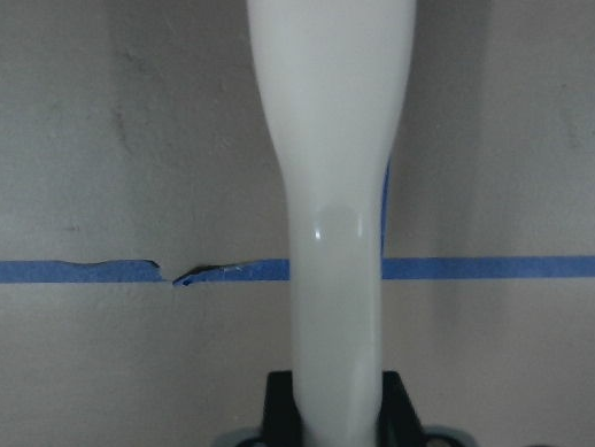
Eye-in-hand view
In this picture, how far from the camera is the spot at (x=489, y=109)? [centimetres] Its depth is about 19.0 cm.
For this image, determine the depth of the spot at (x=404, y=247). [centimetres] Maybe 21.1 cm.
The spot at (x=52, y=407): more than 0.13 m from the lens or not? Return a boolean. true
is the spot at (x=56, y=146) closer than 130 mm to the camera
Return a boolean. false
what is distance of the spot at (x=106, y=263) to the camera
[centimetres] About 21.0 cm from the camera.
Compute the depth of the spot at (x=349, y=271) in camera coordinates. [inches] About 5.0 in from the camera.
